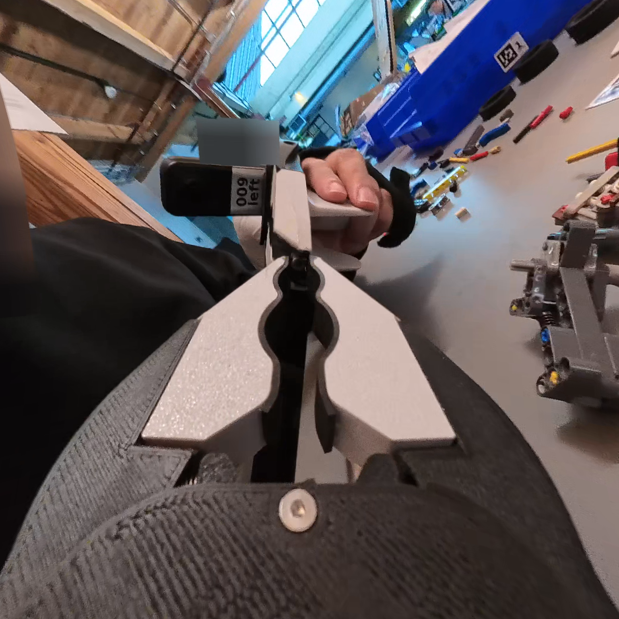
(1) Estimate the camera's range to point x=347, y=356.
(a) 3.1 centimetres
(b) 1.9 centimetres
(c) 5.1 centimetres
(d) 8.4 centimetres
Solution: d
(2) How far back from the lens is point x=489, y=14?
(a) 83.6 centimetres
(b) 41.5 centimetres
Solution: b
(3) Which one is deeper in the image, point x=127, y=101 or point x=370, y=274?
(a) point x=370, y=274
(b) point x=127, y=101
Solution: b
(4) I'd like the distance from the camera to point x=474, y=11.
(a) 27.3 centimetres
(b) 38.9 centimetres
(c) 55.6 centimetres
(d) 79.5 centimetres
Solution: c
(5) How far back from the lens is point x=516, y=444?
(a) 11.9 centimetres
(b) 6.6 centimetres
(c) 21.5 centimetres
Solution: b
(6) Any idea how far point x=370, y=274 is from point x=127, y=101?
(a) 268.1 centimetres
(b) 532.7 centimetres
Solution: b
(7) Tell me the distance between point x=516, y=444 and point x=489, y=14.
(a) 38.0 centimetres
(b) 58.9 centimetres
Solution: b
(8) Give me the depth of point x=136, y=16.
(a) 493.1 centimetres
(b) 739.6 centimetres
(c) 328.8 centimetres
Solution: c
